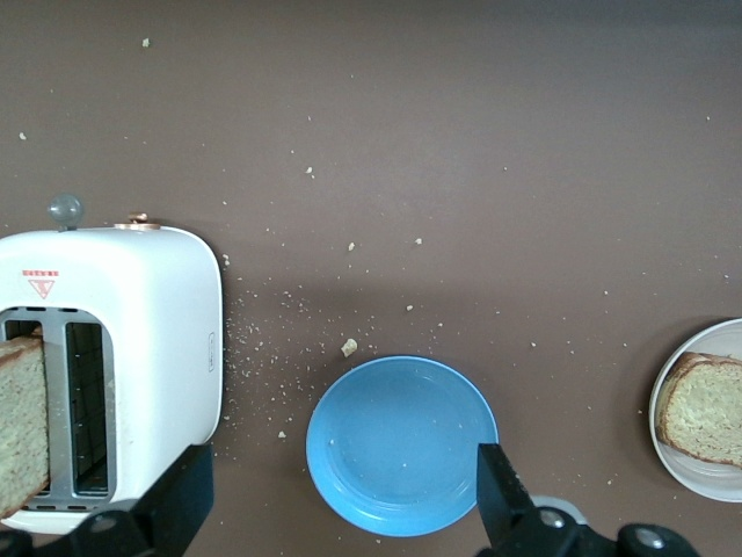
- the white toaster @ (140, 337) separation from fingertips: 8.4 inches
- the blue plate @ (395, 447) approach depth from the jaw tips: 12.0 inches
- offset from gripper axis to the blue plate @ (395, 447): 1.3 inches right, then 5.5 inches down
